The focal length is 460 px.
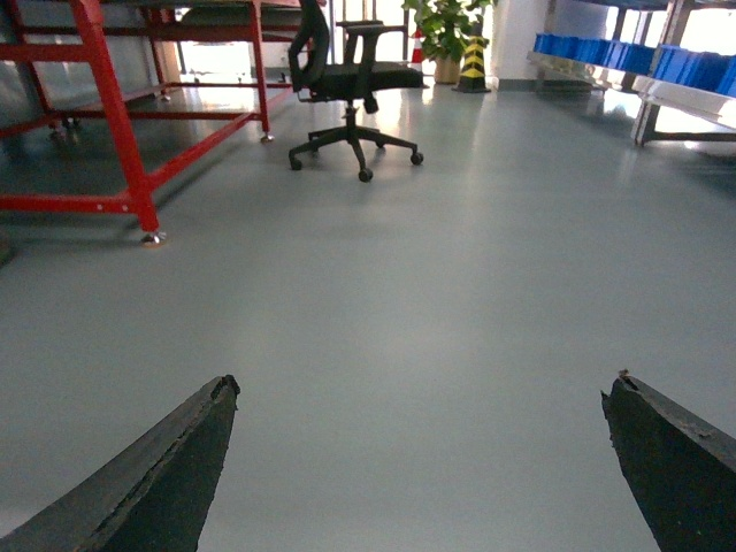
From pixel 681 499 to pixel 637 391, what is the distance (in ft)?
0.06

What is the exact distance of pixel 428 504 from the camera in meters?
0.72

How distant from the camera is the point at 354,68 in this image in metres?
2.00

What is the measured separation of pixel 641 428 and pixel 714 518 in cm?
1.8

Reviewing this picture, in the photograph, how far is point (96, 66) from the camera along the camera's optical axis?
3.921 feet

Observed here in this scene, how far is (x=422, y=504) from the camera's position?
28.25 inches

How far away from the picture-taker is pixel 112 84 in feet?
4.04

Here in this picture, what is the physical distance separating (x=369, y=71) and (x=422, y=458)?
1.59 meters

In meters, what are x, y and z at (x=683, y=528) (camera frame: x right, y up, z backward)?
(0.053, -0.041, -0.078)

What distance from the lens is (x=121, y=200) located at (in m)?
1.42

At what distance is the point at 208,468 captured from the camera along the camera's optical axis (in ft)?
0.29

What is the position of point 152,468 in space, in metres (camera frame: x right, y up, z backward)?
(-0.035, -0.029, -0.073)

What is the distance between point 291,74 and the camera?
6.675ft

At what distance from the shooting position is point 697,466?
7.3 centimetres

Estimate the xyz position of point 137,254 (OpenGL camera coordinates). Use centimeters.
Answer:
(-73.4, 9.9, -142.2)

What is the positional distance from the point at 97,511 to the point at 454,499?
2.448ft

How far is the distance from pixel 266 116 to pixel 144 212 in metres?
1.36
